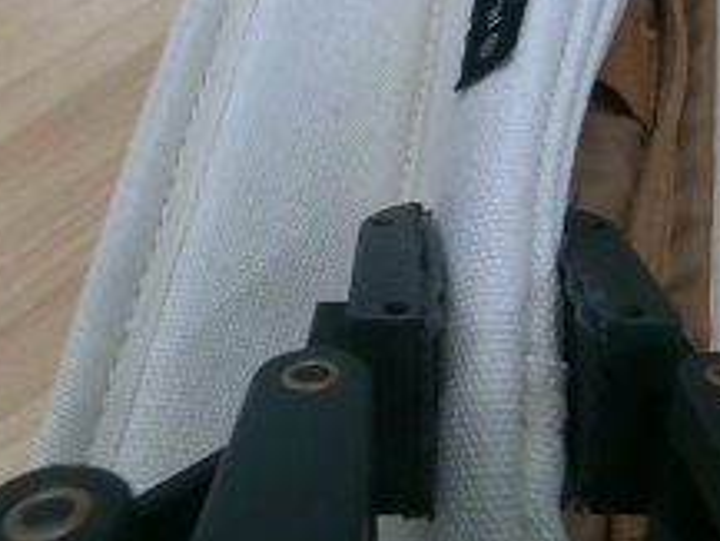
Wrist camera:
[request] How far back from the lens is the white pouch at [300, 131]?
(a) 9.5 cm
(b) 15.4 cm
[reply] (b) 15.4 cm
[request] Point [632, 94] — depth?
(a) 31.5 cm
(b) 7.1 cm
(c) 66.4 cm
(d) 14.9 cm
[reply] (d) 14.9 cm
[request] I'd like to know which is nearer the camera: point [658, 492] or point [522, 227].
(a) point [658, 492]
(b) point [522, 227]
[reply] (a) point [658, 492]
[request] how far away is point [124, 389] from the camera in this shot
(a) 8.5 cm
(b) 13.1 cm
[reply] (b) 13.1 cm
[request] Depth check: which is nearer the camera, point [267, 373] or point [144, 81]?
(a) point [267, 373]
(b) point [144, 81]
[reply] (a) point [267, 373]
